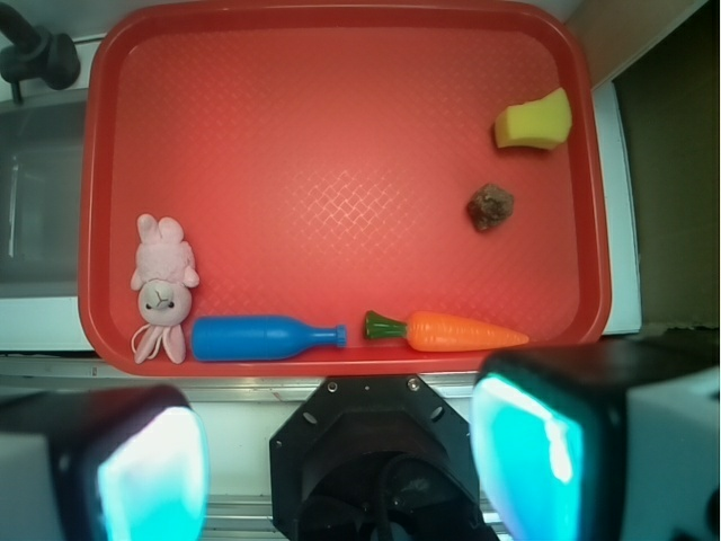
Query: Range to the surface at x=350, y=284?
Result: Approx. 28.9 cm
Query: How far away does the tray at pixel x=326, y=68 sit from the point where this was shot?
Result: Approx. 30.5 cm
